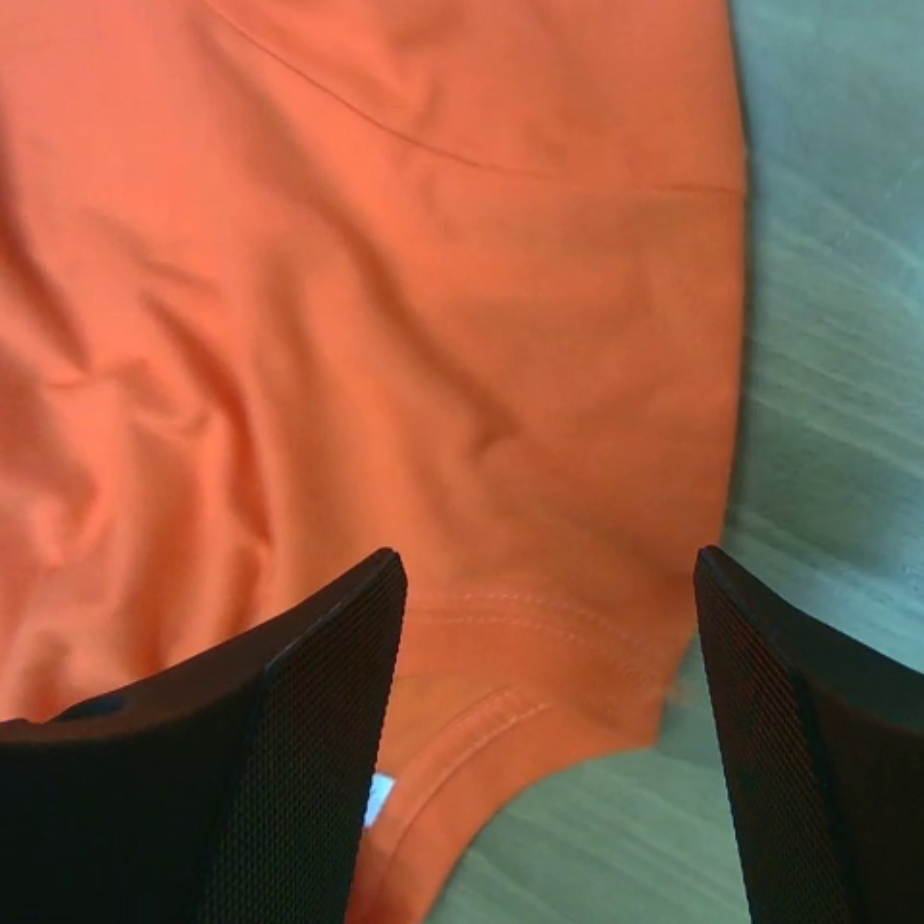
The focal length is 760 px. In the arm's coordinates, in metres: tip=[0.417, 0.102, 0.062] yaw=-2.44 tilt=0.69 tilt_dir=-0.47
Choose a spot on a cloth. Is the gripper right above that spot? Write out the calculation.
Cloth: pixel (328, 280)
Going straight down, the gripper lands at: (596, 513)
Gap right in the image ≈ -0.067 m
Gap up in the image ≈ 0.054 m
Image right, in the arm's axes = (cos(yaw), sin(yaw)) = (cos(-2.44), sin(-2.44)) = (-0.764, -0.645)
Image up, in the arm's axes = (-sin(yaw), cos(yaw)) = (0.645, -0.764)
Move = gap right * image right + gap up * image up = -0.067 * (-0.764, -0.645) + 0.054 * (0.645, -0.764) = (0.086, 0.002) m
Target = tip + move = (0.417, 0.102) + (0.086, 0.002) = (0.503, 0.104) m
Length of the move = sqrt(0.086^2 + 0.002^2) = 0.086 m
Lined up (within 0.02 m)? 0.086 >= 0.02, so no
